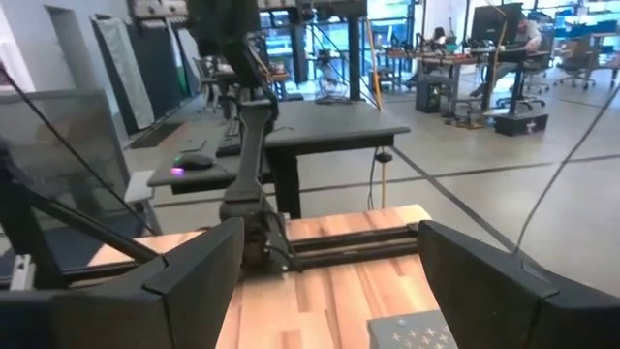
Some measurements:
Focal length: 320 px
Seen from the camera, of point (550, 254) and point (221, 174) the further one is point (550, 254).
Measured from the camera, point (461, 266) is 0.08 metres away.
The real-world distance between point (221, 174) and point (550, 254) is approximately 2.00 metres.
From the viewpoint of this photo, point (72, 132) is 1.33 metres away.
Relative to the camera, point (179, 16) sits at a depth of 0.35 metres.
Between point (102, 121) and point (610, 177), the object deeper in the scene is point (610, 177).
